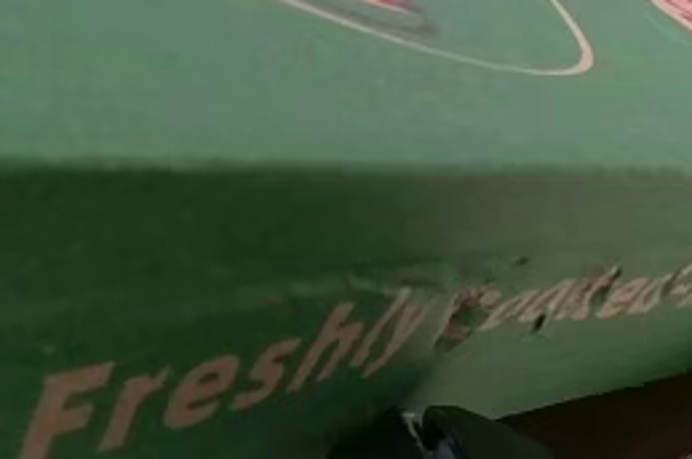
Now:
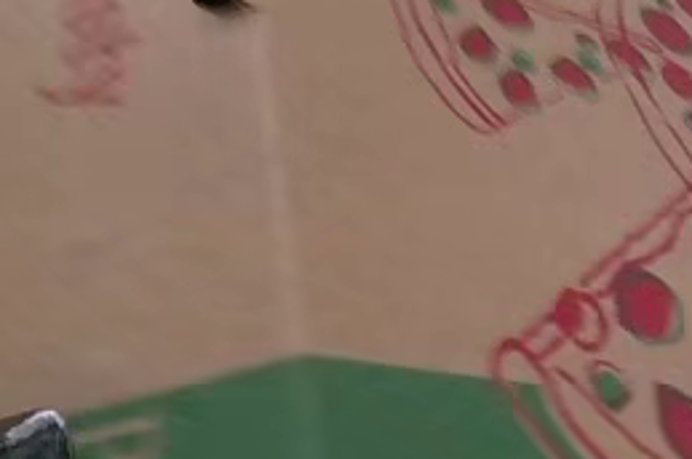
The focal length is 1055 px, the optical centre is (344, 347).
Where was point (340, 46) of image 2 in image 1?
out of view
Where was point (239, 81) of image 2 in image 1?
out of view
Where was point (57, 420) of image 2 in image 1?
out of view
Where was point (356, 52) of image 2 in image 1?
out of view
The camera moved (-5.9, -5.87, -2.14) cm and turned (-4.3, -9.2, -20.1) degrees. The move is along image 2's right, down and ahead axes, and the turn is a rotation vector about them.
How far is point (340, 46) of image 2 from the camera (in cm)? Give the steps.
In image 1: out of view, so can't triangulate
Estimated depth: about 13.4 cm
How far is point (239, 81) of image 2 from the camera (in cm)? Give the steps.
In image 1: out of view, so can't triangulate
Estimated depth: about 12.4 cm
